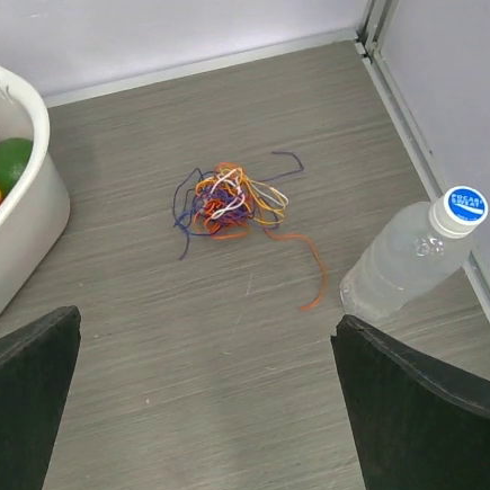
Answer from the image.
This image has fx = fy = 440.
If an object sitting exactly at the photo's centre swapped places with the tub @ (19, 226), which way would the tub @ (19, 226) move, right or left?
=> right
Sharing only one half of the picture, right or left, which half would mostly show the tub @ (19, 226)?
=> left
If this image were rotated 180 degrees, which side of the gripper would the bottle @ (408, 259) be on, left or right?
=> left
